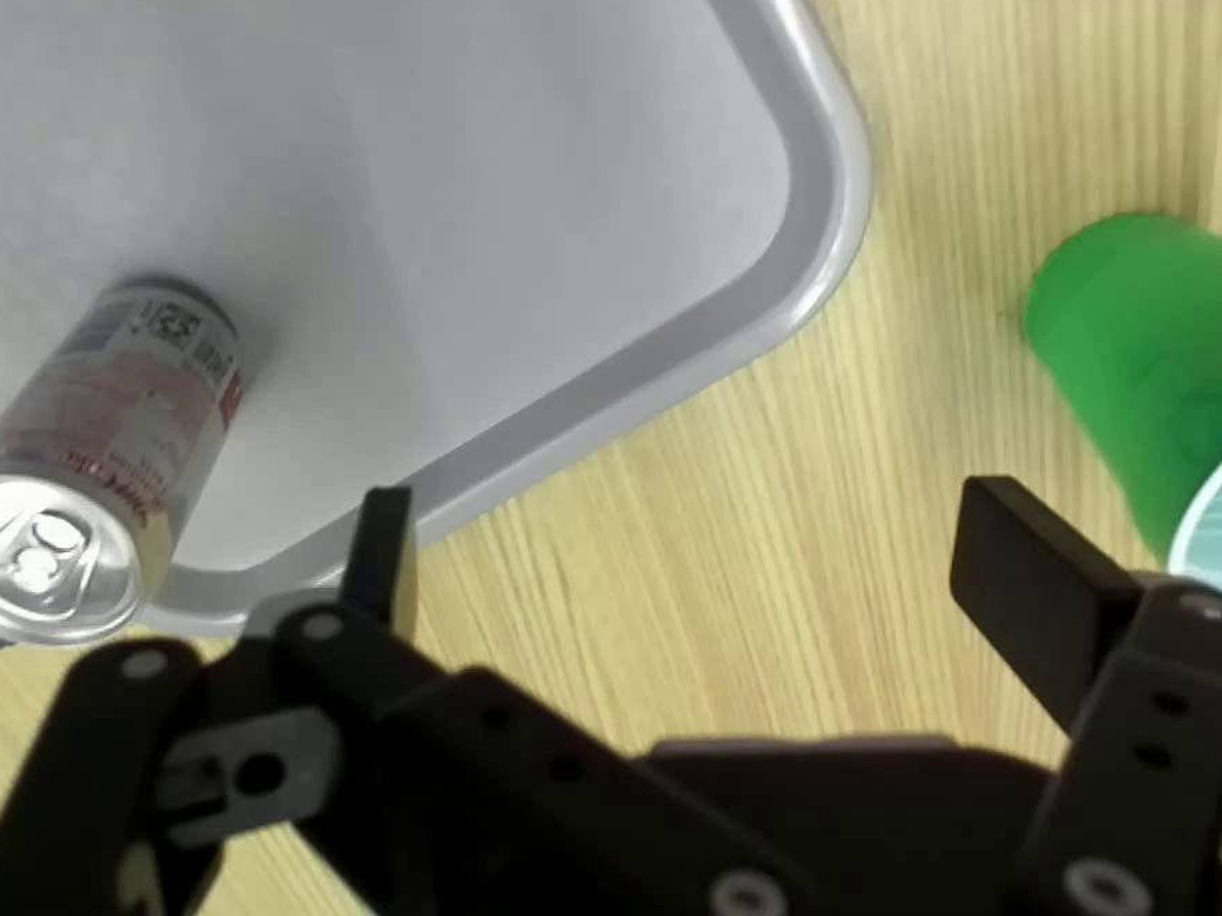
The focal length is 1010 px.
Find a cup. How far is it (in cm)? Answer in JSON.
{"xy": [1164, 353], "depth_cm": 24.9}
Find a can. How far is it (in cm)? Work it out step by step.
Position in the image: (128, 407)
Edge pixels: (15, 398), (179, 536)
Size in the image = sqrt((179 - 15)^2 + (536 - 398)^2) = 214 px
Actual size ≈ 5.4 cm
Depth = focal length * actual size / size in the image = 1010 * 5.4 / 214 = 25.5 cm
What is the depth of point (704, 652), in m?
0.40
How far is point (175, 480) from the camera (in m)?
0.26
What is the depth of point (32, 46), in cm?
28.3
